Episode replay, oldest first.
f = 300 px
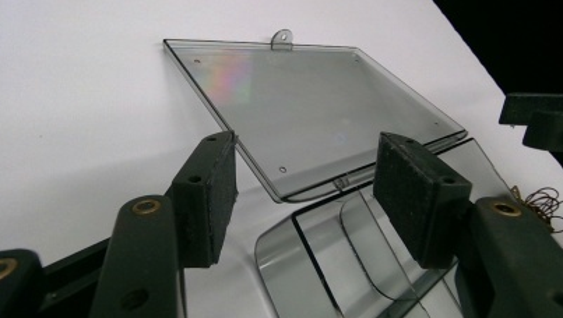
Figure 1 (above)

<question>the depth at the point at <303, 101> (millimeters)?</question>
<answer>206 millimeters</answer>
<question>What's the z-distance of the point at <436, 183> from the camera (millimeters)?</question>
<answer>62 millimeters</answer>
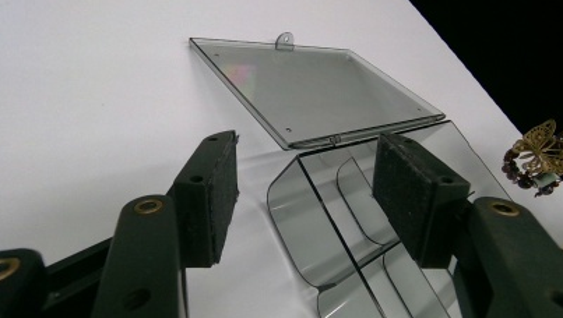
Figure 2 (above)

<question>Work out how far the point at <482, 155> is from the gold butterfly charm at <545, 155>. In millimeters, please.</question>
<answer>119 millimeters</answer>
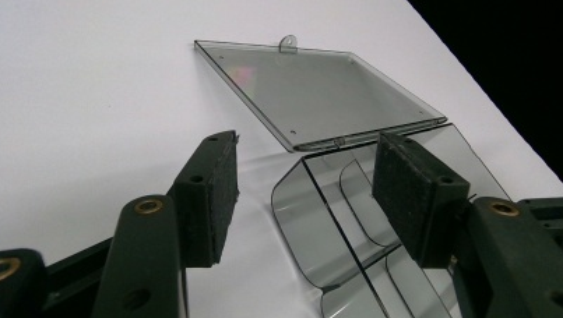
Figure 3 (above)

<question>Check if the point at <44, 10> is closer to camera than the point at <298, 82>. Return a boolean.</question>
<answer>True</answer>
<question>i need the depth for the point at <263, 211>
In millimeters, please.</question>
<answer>176 millimeters</answer>
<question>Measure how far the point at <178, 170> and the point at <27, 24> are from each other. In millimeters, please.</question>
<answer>115 millimeters</answer>
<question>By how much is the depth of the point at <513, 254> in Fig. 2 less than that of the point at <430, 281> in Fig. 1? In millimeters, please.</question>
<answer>106 millimeters</answer>
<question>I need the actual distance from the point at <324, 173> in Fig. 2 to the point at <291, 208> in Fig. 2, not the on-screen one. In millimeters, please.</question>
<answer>57 millimeters</answer>
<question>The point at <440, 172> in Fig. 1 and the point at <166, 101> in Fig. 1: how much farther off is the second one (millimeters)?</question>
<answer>96 millimeters</answer>
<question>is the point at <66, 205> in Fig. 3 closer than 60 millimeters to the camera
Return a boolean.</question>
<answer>False</answer>
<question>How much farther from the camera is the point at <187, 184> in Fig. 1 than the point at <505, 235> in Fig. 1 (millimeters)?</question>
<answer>24 millimeters</answer>
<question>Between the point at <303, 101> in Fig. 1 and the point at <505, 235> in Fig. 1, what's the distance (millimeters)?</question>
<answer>167 millimeters</answer>
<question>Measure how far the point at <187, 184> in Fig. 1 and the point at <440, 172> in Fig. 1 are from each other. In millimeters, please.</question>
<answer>58 millimeters</answer>
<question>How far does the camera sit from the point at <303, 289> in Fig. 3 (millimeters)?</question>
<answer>163 millimeters</answer>
